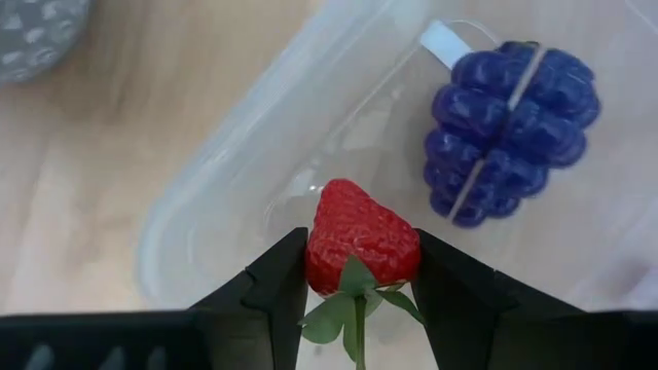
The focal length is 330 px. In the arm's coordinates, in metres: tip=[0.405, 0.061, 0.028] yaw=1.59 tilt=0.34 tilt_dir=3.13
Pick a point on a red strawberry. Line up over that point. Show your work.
Red strawberry: pixel (359, 238)
Where the gripper would land: (362, 246)
Error right in the image ≈ -0.003 m
Error up in the image ≈ 0.006 m
Image right, in the arm's axes = (cos(yaw), sin(yaw)) = (cos(1.59), sin(1.59)) = (-0.019, 1.000)
Image up, in the arm's axes = (-sin(yaw), cos(yaw)) = (-1.000, -0.019)
Move = error right × image right + error up × image up = -0.003 × (-0.019, 1.000) + 0.006 × (-1.000, -0.019) = (-0.006, -0.003) m
New position = tip + move = (0.405, 0.061) + (-0.006, -0.003) = (0.399, 0.058) m
Distance to move = √((-0.006)² + (-0.003)²) = 0.007 m
Lined up to begin with (within 0.02 m)? 0.007 < 0.02, so yes
